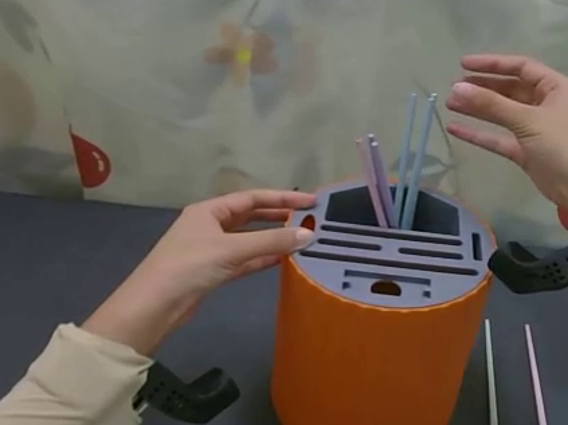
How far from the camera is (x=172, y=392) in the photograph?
1.379 ft

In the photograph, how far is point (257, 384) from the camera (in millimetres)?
605

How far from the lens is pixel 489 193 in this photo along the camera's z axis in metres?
0.723

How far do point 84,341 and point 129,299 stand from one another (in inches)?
1.41

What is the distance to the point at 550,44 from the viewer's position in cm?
59.8

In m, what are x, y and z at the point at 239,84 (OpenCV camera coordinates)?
(-0.044, -0.146, 0.696)

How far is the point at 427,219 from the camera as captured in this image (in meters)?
0.494

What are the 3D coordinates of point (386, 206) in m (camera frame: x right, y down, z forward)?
(0.071, -0.005, 0.456)

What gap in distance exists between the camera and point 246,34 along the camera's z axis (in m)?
0.663

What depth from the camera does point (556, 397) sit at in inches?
23.04

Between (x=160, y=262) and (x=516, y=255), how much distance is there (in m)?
0.223

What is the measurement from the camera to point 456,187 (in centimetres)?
74.6

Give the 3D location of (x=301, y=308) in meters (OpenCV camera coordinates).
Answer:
(0.012, 0.069, 0.439)

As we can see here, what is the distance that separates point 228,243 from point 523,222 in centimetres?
41.6

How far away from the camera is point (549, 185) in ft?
1.352
